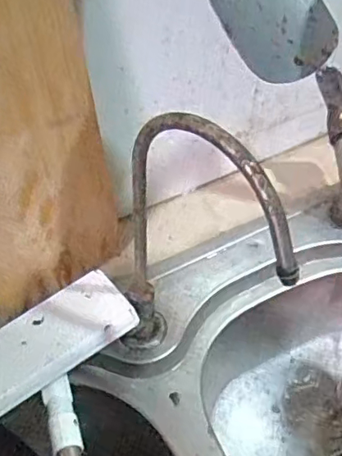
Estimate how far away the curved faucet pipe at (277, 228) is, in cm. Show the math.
Edge pixels: (158, 115), (158, 343)
True size: about 15.3 cm
Size in the image = 343 - 115 = 228 px
Focal length: about 550 px
Distance = focal length * true size / size in the image = 550 * 15.3 / 228 = 36.9 cm
